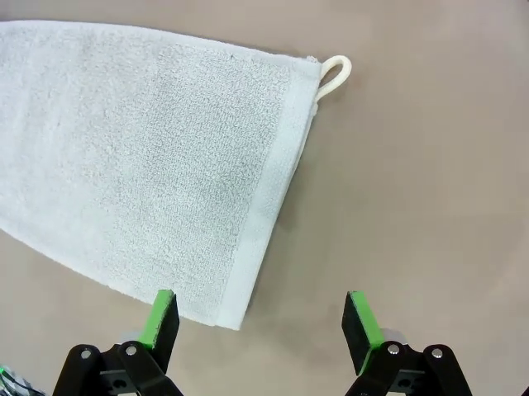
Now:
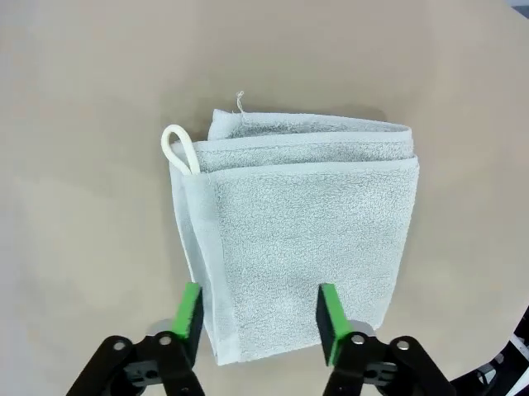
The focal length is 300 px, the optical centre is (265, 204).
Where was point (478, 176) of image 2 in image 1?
[443, 192]
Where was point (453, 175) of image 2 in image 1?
[398, 172]
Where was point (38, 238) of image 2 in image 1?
out of view
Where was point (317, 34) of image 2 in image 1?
out of view
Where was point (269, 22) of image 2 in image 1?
out of view
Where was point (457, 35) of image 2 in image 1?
out of view
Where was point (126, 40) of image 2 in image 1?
out of view
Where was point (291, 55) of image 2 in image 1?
out of view
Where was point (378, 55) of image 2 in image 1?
out of view
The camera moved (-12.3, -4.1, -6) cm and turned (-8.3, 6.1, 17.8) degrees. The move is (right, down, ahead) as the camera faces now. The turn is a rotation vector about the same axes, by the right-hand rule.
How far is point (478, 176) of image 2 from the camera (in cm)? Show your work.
Match in image 1: (443, 192)
Lens distortion: too large to triangulate
Depth ≈ 24.8 cm
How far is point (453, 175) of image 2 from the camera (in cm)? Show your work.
Match in image 1: (398, 172)
Lens distortion: too large to triangulate
Depth ≈ 24.1 cm
